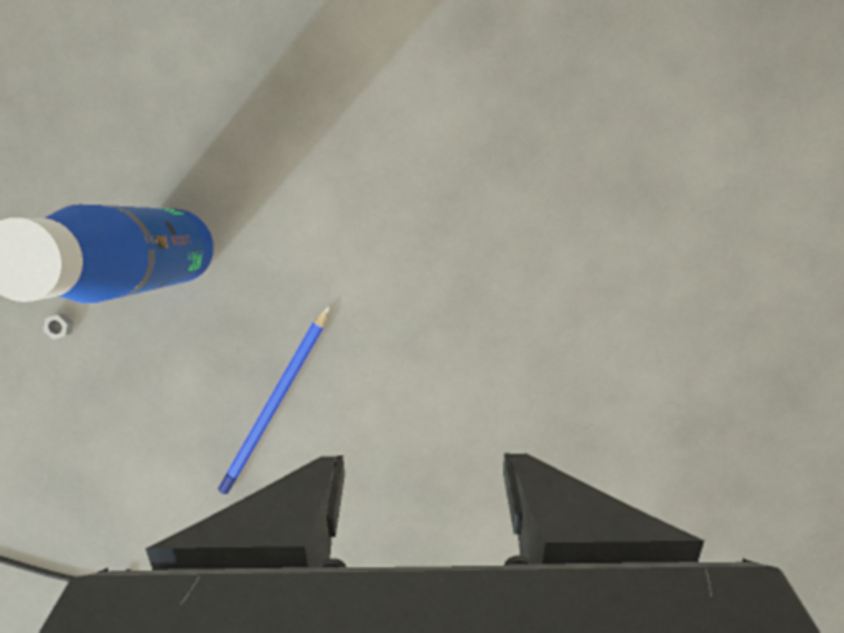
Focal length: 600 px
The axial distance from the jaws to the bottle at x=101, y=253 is 4 inches.
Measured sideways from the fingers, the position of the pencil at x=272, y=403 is 3 inches left.
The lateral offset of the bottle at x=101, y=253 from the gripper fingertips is 5 inches left.
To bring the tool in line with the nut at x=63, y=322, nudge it left.
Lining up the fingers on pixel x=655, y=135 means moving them 5 inches right and 2 inches up.
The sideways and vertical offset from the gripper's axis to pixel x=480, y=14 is 1 inch right and 4 inches up.
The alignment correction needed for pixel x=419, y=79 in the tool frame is 0 inches left and 3 inches up.
